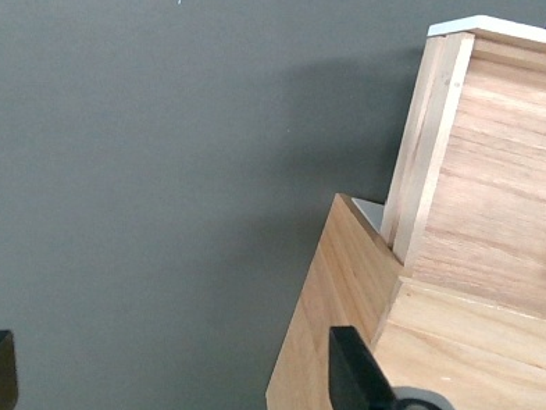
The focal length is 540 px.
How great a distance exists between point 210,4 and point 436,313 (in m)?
0.34

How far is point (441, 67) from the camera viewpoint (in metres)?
0.41

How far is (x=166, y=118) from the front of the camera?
53.7cm

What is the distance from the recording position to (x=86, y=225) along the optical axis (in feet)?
1.85

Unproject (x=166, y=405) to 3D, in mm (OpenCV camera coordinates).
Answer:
(-128, 236, 646)

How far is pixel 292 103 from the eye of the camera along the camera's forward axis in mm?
545

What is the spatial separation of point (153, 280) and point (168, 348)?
87 mm

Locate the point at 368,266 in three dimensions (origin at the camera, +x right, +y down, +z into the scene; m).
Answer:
(0.075, 0.048, 0.445)

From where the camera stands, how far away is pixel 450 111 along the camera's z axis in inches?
15.27

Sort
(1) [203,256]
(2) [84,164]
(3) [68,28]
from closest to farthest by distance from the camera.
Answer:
(3) [68,28], (2) [84,164], (1) [203,256]

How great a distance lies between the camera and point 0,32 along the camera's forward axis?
49.2 cm

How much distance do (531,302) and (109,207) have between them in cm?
40.6

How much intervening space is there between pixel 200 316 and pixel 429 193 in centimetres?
31.7

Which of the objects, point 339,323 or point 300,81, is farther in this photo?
point 300,81

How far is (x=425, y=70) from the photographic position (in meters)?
0.43

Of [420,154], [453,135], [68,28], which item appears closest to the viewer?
[420,154]

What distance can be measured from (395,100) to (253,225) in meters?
0.20

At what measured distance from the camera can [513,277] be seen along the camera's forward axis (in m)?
0.49

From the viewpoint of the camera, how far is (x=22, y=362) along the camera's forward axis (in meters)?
0.61

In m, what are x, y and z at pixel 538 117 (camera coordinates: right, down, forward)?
(0.212, -0.071, 0.454)

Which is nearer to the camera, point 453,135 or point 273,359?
point 453,135

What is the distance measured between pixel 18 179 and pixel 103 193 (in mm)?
91

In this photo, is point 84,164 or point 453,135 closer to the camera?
point 453,135
